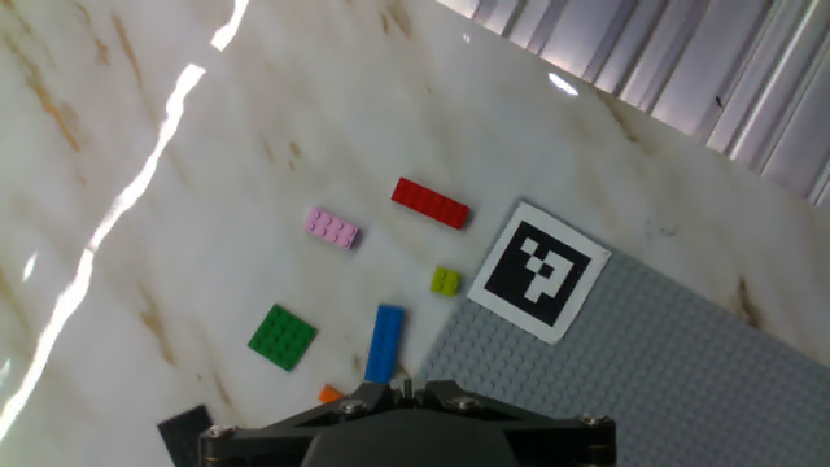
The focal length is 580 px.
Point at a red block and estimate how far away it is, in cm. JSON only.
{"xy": [431, 203], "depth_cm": 36.8}
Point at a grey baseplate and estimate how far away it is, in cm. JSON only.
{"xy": [675, 376], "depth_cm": 37.2}
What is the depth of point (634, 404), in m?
0.373
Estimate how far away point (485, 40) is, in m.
0.376
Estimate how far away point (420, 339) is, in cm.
37.7
